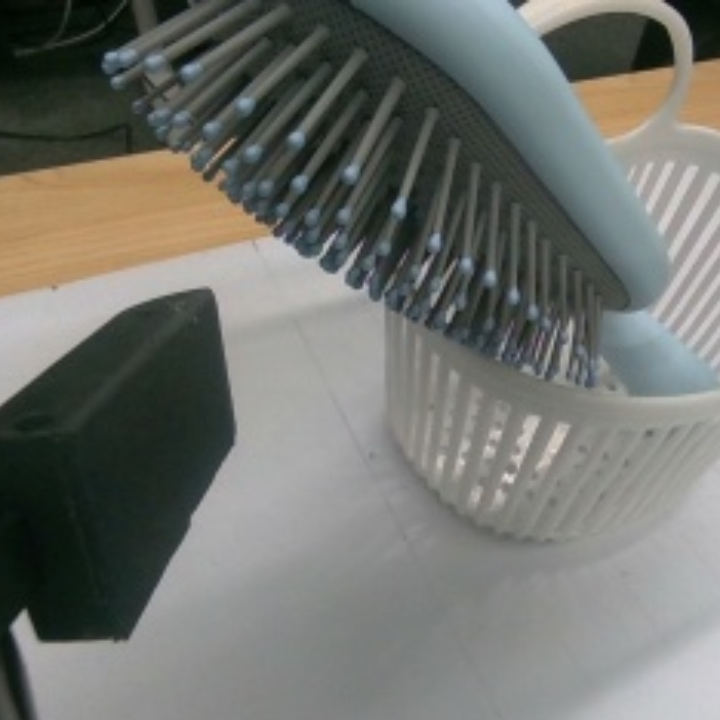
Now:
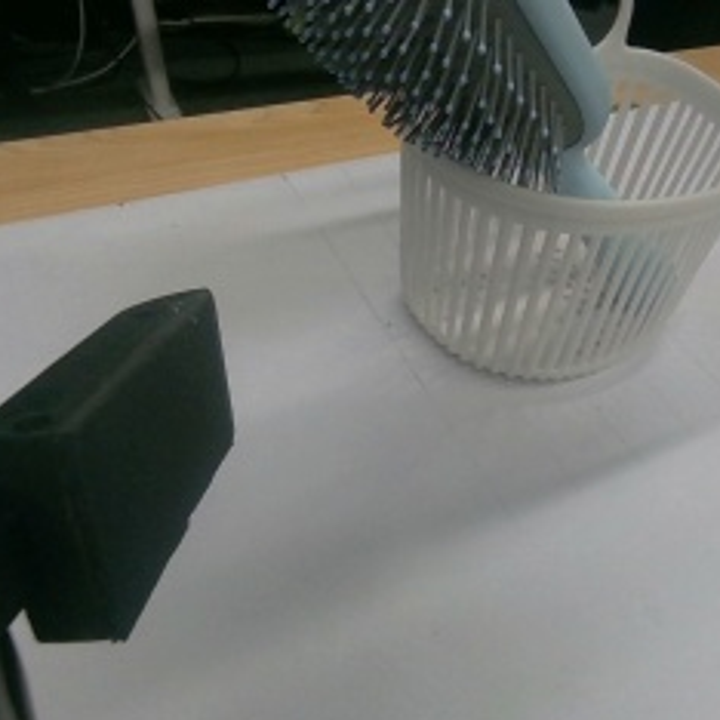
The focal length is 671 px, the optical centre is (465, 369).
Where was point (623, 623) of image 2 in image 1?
out of view
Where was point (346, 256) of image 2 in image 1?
[323, 357]
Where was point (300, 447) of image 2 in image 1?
[252, 646]
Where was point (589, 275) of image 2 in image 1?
[623, 461]
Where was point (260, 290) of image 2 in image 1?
hidden
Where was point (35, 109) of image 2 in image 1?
[22, 72]
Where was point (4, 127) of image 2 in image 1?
out of view
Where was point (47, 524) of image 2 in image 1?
on the gripper
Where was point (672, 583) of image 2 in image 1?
out of view
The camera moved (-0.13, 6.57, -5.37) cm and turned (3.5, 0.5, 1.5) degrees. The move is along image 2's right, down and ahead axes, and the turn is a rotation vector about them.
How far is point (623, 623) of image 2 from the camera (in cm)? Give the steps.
Same point in image 1: out of view, so can't triangulate
Depth: about 21.7 cm
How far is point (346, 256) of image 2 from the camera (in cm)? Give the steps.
Same point in image 1: (323, 357)
Lens distortion: small
Without the rotation = (323, 357) rotated by (-3.5, -0.5, -1.5) degrees = (317, 402)
Shift in y = 402 - 256 = 146 px
Pixels from centre = 402 - 369 = 33 px
Depth = (focal length * move down - pixels from centre * move ahead) / shift = (671 * 6.57 - 33 * (-5.37)) / 146 = (4408.47 - (-177.21)) / 146 = 4585.68 / 146 = 31.4 cm
